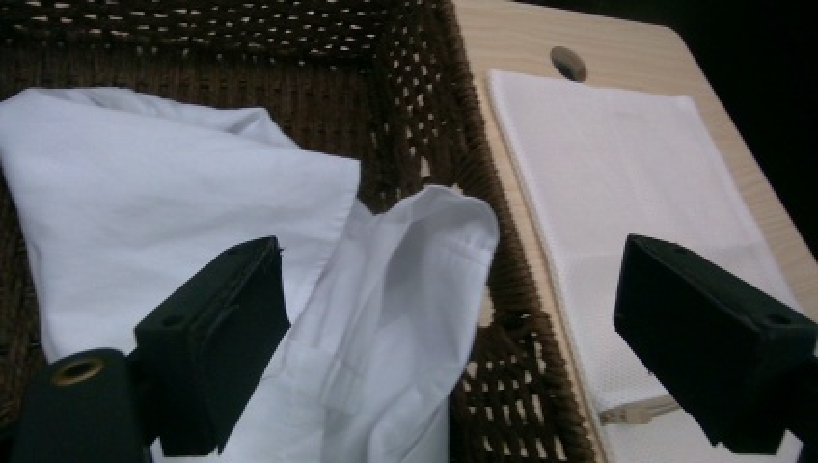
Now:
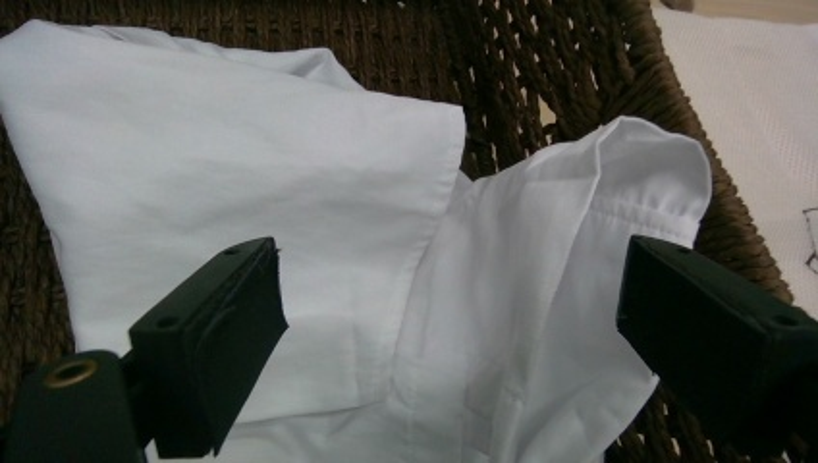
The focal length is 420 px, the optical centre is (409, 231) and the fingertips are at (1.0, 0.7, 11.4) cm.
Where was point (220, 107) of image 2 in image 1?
[170, 157]
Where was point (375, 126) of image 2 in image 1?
[288, 175]
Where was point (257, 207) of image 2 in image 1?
[193, 232]
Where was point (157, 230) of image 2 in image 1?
[115, 247]
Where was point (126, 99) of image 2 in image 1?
[98, 150]
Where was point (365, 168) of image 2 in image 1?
[278, 206]
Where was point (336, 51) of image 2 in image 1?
[274, 106]
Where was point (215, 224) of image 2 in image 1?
[161, 244]
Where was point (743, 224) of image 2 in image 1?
[518, 257]
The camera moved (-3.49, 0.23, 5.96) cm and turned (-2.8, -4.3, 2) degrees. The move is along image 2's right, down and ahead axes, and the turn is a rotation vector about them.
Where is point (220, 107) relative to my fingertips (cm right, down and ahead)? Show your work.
Match in image 1: (170, 157)
Lens distortion: small
Without the rotation = (170, 157) rotated by (2.8, 4.3, -2) degrees = (205, 147)
Shift in y = 147 - 107 = 40 px
Pixels from centre = 147 - 231 = -84 px
Depth = (focal length * move down - pixels from centre * move ahead) / shift = (420 * 0.23 - (-84) * 5.96) / 40 = (96.6 - (-500.64)) / 40 = 597.24 / 40 = 14.9 cm
Right of the camera = (x - centre x) * depth / focal length = (220 - 409) * 14.9 / 420 = -6.7 cm
Down from the camera = (y - centre y) * depth / focal length = (107 - 231) * 14.9 / 420 = -4.4 cm
Offset = (right, down, depth) - fingertips = (-6.7, -4.4, 14.9) - (1.0, 0.7, 11.4) = (-7.7, -5.1, 3.5) cm
Between the fingers? no
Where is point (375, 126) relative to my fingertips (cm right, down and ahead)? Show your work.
Match in image 1: (288, 175)
Lens distortion: small
Without the rotation = (288, 175) rotated by (2.8, 4.3, -2) degrees = (319, 159)
Shift in x = 319 - 375 = -56 px
Pixels from centre = 319 - 409 = -90 px
Depth = (focal length * move right - pixels from centre * move ahead) / shift = (420 * (-3.49) - (-90) * 5.96) / (-56) = (-1465.8 - (-536.4)) / (-56) = -929.4 / (-56) = 16.6 cm
Right of the camera = (x - centre x) * depth / focal length = (375 - 409) * 16.6 / 420 = -1.3 cm
Down from the camera = (y - centre y) * depth / focal length = (126 - 231) * 16.6 / 420 = -4.2 cm
Offset = (right, down, depth) - fingertips = (-1.3, -4.2, 16.6) - (1.0, 0.7, 11.4) = (-2.3, -4.9, 5.2) cm
Between the fingers? no
